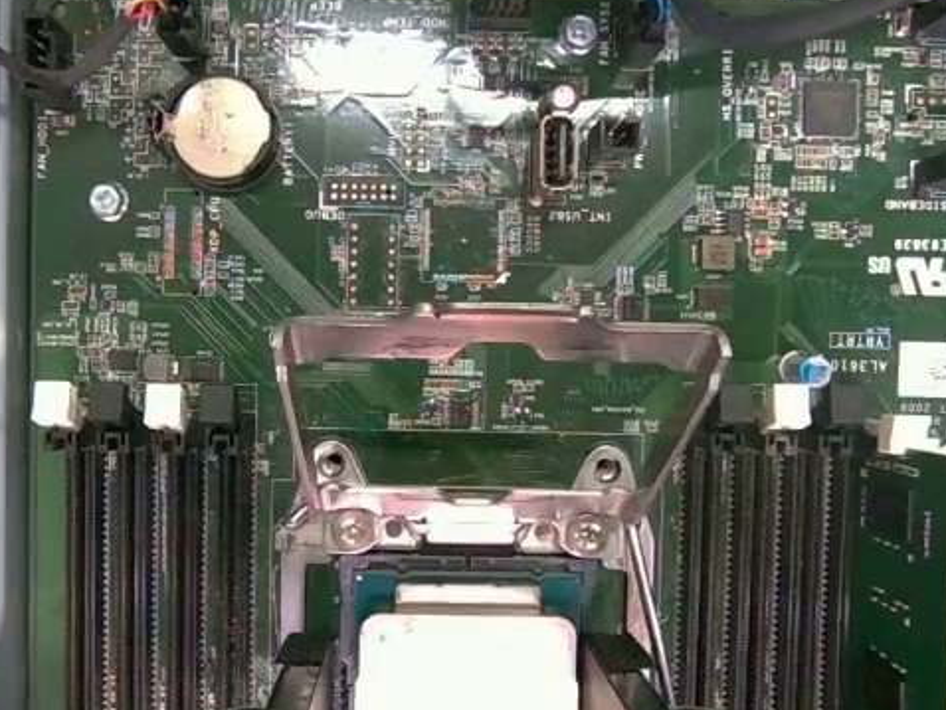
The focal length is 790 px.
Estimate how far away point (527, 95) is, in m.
0.160
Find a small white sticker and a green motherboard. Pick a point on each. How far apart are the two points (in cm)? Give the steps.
Small white sticker: at (929, 364), depth ≈ 16.1 cm
Green motherboard: at (834, 202), depth ≈ 16.1 cm
Offset across the image ≈ 3.9 cm
Depth offset = 16.1 - 16.1 = 0.0 cm
Total distance = √(offset across the image² + depth offset²) = √(3.9² + 0.0²) = 3.9 cm
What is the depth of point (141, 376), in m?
0.161
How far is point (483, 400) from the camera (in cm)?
16.1
